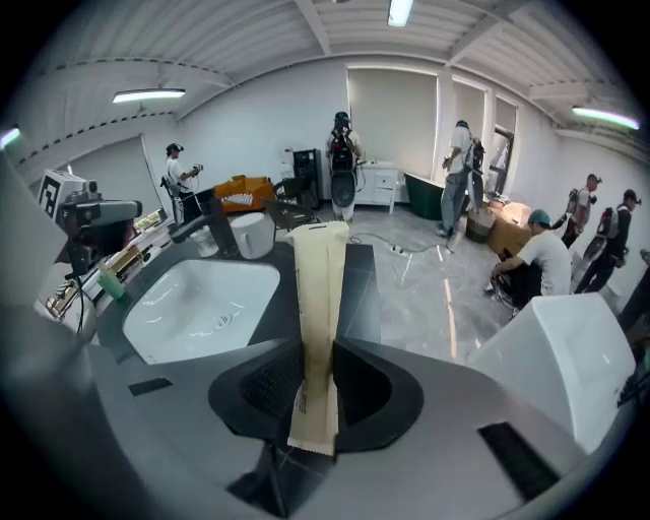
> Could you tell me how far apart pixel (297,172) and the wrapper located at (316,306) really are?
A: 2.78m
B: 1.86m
A: 2.78m
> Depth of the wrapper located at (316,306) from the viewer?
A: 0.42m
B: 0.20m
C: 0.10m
C: 0.10m
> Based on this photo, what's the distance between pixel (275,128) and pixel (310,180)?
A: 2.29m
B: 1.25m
B: 1.25m
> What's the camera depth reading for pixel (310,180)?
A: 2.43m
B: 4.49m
A: 2.43m
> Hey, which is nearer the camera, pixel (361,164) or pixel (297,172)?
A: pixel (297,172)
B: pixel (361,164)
B: pixel (361,164)
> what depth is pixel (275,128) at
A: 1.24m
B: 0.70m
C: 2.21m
C: 2.21m
